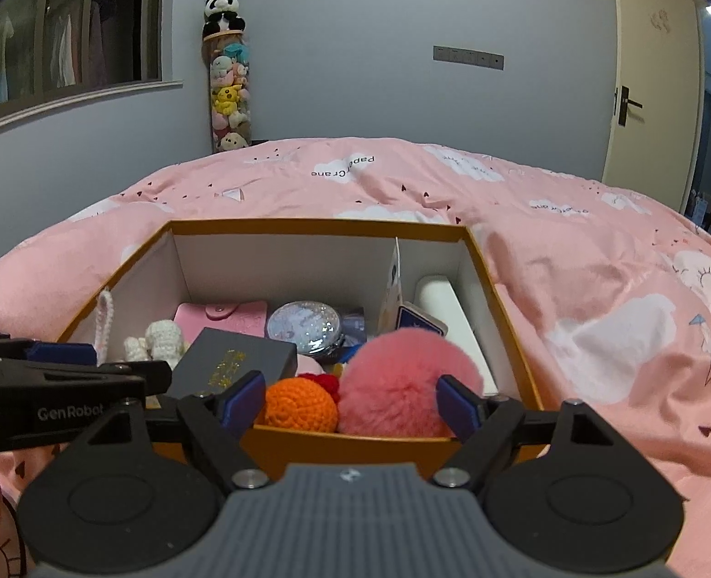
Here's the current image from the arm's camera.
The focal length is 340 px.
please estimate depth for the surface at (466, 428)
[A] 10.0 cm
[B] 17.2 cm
[A] 10.0 cm
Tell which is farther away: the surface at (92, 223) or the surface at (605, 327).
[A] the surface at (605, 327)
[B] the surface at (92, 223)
[B] the surface at (92, 223)
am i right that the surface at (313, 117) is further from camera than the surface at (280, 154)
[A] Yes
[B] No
[A] Yes
